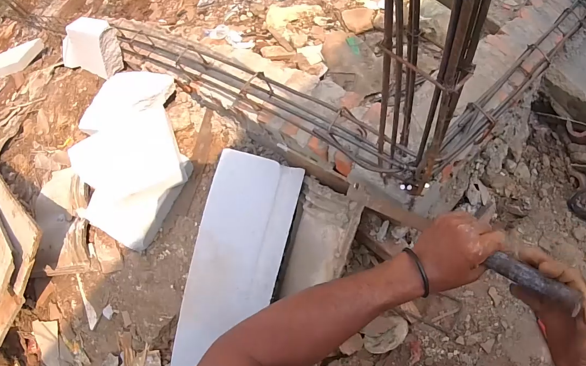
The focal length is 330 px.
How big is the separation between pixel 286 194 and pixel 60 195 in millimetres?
686

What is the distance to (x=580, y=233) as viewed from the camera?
559mm

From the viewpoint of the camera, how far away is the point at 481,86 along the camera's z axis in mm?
653

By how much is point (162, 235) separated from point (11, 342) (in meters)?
0.823

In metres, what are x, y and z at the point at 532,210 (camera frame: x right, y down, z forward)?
(0.582, 0.038, 0.658)

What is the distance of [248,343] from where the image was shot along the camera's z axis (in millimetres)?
295

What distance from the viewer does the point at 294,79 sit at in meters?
0.749

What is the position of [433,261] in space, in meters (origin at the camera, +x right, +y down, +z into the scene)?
(0.159, 0.085, 0.344)

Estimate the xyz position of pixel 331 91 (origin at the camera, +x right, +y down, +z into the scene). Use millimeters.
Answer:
(81, -200, 702)

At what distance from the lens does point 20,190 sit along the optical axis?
85.4 cm

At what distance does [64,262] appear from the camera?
0.788 meters

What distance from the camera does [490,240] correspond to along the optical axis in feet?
1.036

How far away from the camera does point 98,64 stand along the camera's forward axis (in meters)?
0.921

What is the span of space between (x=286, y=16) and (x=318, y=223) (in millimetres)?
664

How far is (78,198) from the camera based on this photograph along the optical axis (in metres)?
0.832

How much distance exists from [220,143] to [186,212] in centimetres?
22.0
